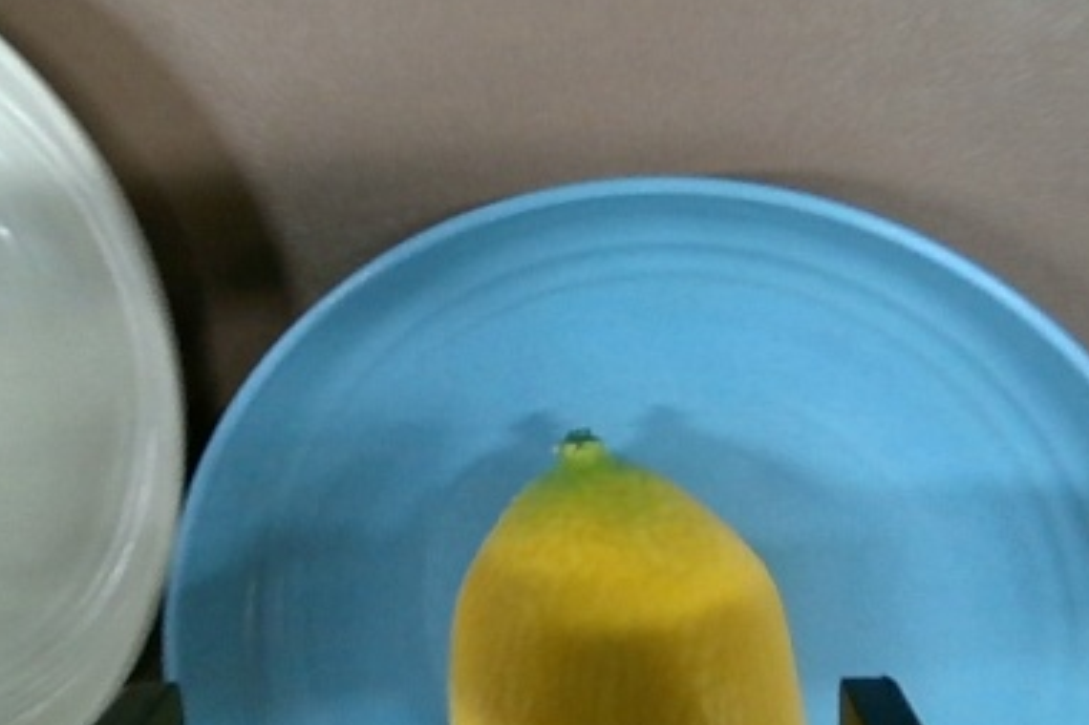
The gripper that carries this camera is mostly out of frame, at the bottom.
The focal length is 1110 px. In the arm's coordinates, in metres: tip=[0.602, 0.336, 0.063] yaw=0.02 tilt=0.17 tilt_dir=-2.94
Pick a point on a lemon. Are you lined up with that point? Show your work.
Lemon: at (634, 717)
Where the gripper would land: (525, 672)
Offset right in the picture ≈ 0.017 m
Offset up in the picture ≈ -0.005 m
Picture right, in the arm's axes = (cos(yaw), sin(yaw)) = (cos(0.02), sin(0.02)) = (1.000, 0.020)
Picture up, in the arm's axes = (-sin(yaw), cos(yaw)) = (-0.020, 1.000)
Move = offset right * picture right + offset up * picture up = 0.017 * (1.000, 0.020) + (-0.005) * (-0.020, 1.000) = (0.017, -0.005) m
Target = tip + move = (0.602, 0.336) + (0.017, -0.005) = (0.619, 0.331) m
Length of the move = sqrt(0.017^2 + (-0.005)^2) = 0.018 m
Lined up (within 0.02 m)? 0.018 < 0.02, so yes
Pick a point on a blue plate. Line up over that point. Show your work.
Blue plate: at (1041, 459)
Where the gripper would land: (525, 672)
Offset right in the picture ≈ 0.086 m
Offset up in the picture ≈ 0.021 m
Picture right, in the arm's axes = (cos(yaw), sin(yaw)) = (cos(0.02), sin(0.02)) = (1.000, 0.020)
Picture up, in the arm's axes = (-sin(yaw), cos(yaw)) = (-0.020, 1.000)
Move = offset right * picture right + offset up * picture up = 0.086 * (1.000, 0.020) + 0.021 * (-0.020, 1.000) = (0.086, 0.023) m
Target = tip + move = (0.602, 0.336) + (0.086, 0.023) = (0.688, 0.359) m
Length of the move = sqrt(0.086^2 + 0.023^2) = 0.089 m
Lined up already (within 0.02 m)? 0.089 >= 0.02, so no
